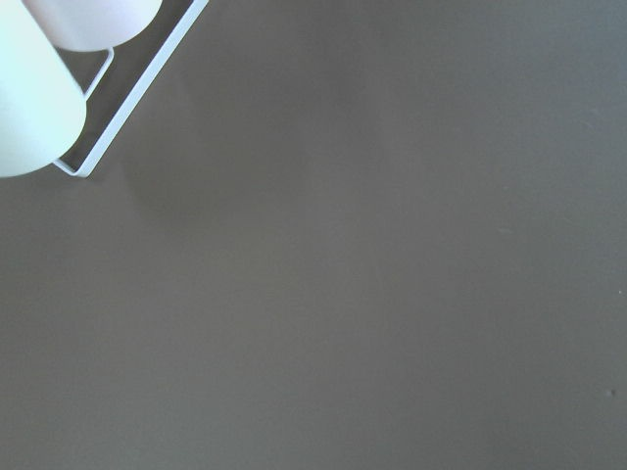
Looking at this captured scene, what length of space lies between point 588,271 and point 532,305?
0.143ft

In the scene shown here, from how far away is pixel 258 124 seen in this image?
299 mm

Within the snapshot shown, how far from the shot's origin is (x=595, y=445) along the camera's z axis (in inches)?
11.97

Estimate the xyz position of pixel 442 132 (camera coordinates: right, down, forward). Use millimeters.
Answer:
(84, -69, 300)

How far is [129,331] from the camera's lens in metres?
0.301

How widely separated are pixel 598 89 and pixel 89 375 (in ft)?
1.265

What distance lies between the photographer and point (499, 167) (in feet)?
0.986

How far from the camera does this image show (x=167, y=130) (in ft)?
0.981

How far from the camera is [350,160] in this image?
299 millimetres

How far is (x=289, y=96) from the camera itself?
11.77 inches

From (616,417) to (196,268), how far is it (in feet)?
0.978

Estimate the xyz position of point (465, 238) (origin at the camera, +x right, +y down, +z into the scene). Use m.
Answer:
(0.100, 0.000, 0.301)

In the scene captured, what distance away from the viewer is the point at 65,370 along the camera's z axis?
301 millimetres

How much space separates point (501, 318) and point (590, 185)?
0.106 m

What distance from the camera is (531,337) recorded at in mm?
303

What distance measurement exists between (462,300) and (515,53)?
0.166m

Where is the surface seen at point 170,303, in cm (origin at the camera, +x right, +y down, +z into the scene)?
(-9.4, 4.3, 30.1)

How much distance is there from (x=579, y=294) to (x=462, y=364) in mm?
91
